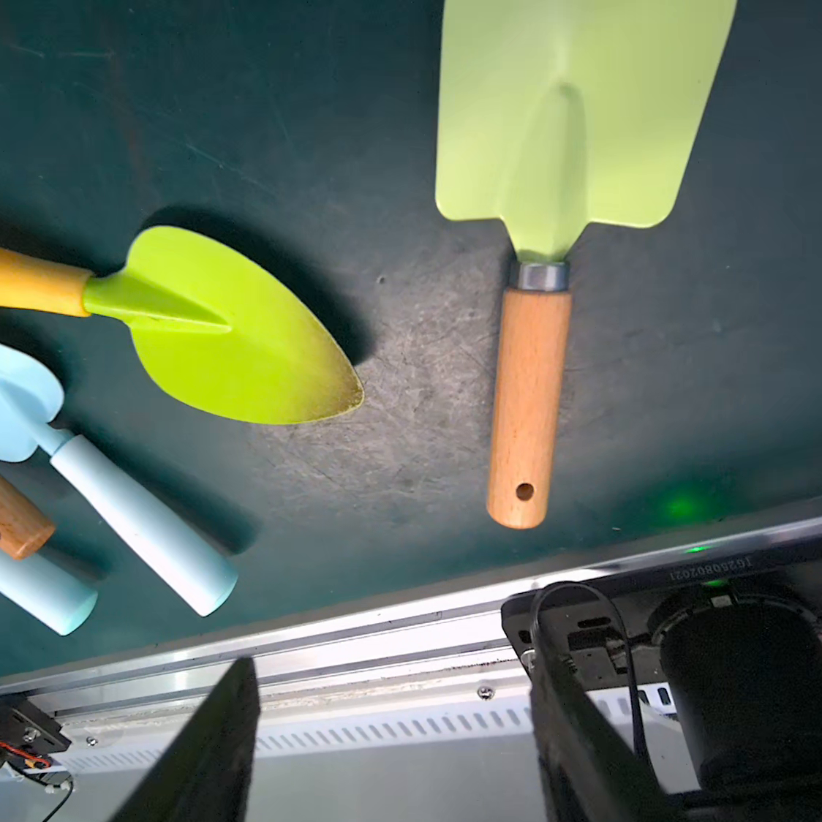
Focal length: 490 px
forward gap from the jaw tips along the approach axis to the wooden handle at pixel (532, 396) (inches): 3.7
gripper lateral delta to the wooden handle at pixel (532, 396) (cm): 4.5 right
